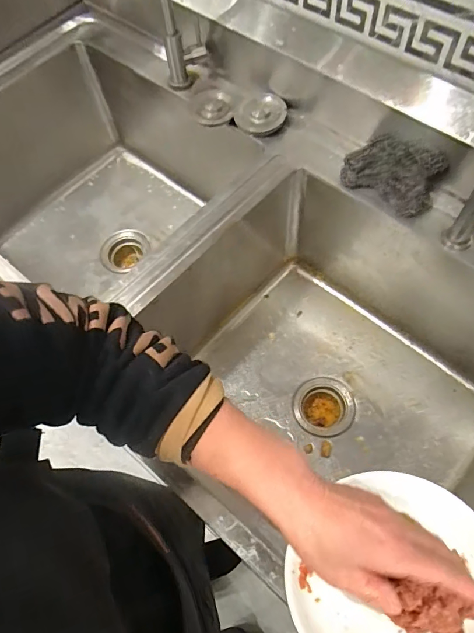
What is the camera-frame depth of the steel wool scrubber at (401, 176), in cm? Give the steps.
Opposite edges: (344, 158), (432, 204)
True span across the line of sight ≈ 14.0 cm
Span in the image = √((432 - 344)² + (204 - 158)²) = 99 px
Focal length ≈ 420 px
Depth = focal length × true span / span in the image = 420 × 14.0 / 99 = 59.4 cm
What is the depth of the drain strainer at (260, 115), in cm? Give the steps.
Opposite edges: (233, 115), (288, 115)
True span across the line of sight ≈ 8.9 cm
Span in the image = 288 - 233 = 55 px
Depth = focal length × true span / span in the image = 420 × 8.9 / 55 = 68.0 cm
